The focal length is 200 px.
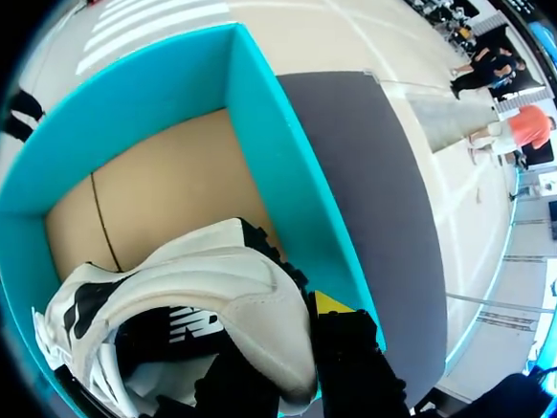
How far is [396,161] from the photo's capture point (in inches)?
12.38

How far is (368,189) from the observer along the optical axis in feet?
0.951

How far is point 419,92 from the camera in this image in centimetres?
153.0

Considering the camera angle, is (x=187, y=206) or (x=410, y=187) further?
(x=410, y=187)

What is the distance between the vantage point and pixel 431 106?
156.3cm

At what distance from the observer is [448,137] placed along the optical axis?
5.277 ft

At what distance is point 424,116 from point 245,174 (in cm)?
215.4

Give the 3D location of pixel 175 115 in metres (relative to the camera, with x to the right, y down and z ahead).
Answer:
(-0.125, -0.111, 0.200)

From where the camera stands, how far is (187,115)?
0.212 meters

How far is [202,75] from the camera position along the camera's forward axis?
0.155m

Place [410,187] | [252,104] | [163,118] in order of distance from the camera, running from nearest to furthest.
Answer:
[252,104] < [163,118] < [410,187]

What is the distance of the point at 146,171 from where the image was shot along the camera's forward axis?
0.207m

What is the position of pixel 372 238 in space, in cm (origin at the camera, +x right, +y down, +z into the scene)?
(14.4, 4.5, 28.4)

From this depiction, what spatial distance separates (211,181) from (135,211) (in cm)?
10.6

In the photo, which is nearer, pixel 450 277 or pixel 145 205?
pixel 145 205

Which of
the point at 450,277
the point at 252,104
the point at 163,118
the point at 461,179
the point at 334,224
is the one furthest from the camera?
the point at 461,179

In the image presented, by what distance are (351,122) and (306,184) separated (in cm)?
23.6

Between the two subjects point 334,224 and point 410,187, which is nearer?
point 334,224

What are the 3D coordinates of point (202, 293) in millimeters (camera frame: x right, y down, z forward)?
(-30, 32, 69)

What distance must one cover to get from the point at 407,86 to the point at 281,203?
2.210 metres

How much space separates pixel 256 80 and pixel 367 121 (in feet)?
0.836

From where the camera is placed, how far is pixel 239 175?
23.7 cm

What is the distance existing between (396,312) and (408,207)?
198 mm
